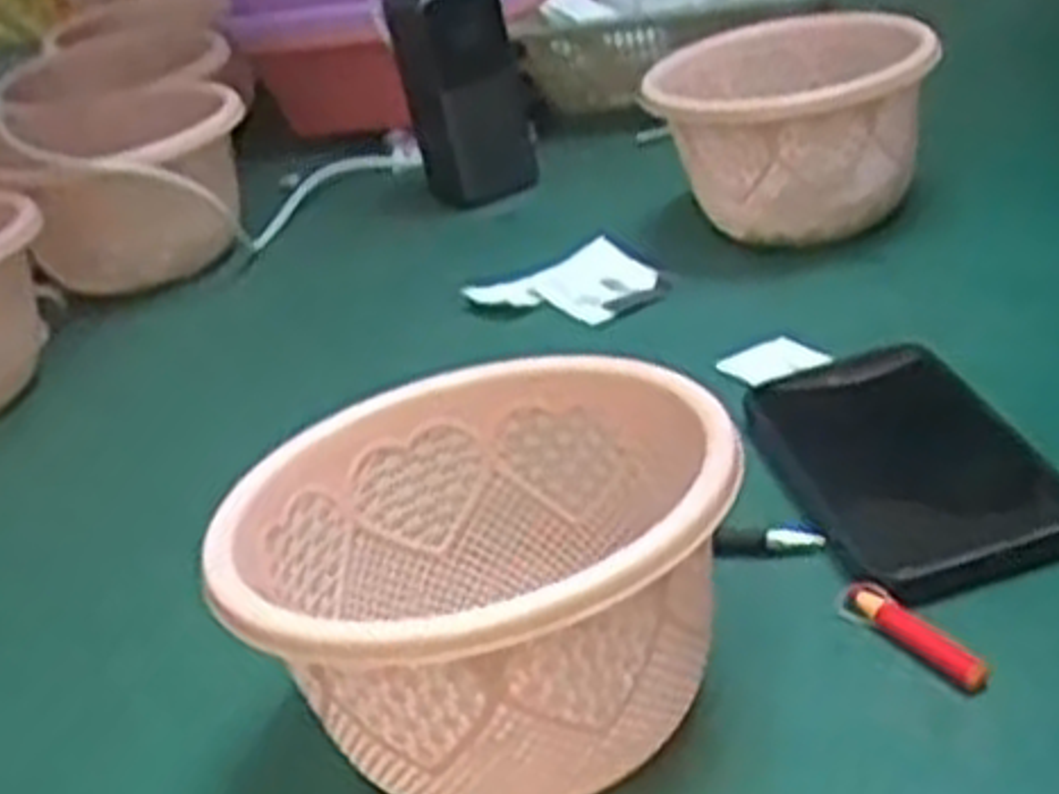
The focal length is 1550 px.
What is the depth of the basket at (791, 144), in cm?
79.9
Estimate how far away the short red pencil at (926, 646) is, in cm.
47.6
